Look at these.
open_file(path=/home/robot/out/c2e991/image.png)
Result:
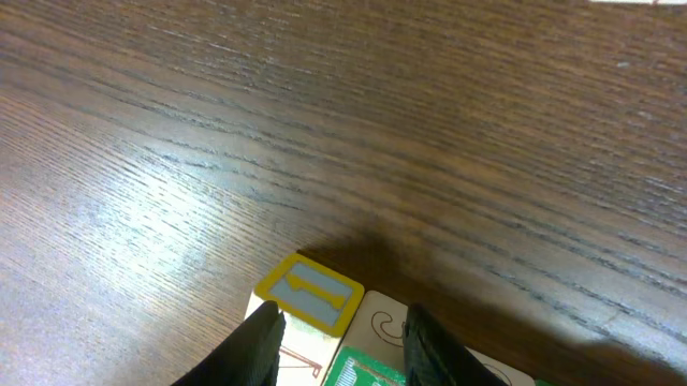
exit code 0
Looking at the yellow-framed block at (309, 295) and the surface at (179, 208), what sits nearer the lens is the yellow-framed block at (309, 295).
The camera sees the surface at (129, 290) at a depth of 6.5in.
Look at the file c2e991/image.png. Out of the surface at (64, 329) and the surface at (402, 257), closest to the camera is the surface at (402, 257).
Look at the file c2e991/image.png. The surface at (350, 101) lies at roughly 4.3in from the camera.
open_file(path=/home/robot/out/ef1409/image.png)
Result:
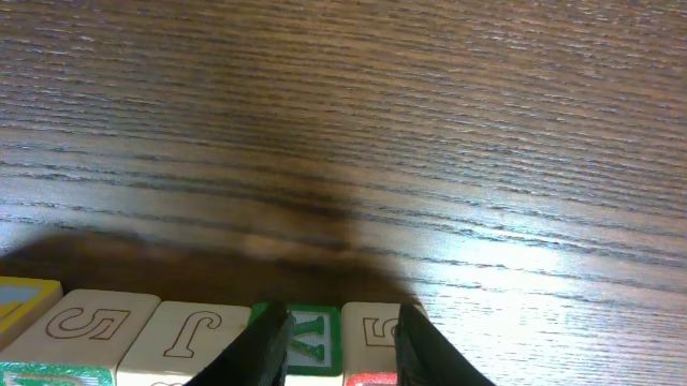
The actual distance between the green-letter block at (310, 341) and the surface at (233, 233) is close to 1.6in.
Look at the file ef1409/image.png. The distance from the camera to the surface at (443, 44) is 3.7in.
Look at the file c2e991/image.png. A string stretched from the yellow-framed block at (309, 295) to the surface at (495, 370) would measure 2.5in.
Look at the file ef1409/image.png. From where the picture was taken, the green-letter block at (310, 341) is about 4.1in away.
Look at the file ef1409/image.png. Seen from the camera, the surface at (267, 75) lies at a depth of 3.7in.
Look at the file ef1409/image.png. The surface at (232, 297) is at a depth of 4.7in.
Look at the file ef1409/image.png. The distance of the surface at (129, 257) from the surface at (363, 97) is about 3.5in.
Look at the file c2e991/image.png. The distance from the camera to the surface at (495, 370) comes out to 4.3in.
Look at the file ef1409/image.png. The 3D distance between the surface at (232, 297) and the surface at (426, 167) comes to 3.1in.
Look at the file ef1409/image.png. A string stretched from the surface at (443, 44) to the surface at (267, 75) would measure 1.9in.
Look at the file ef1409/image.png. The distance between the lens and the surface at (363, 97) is 3.8in.
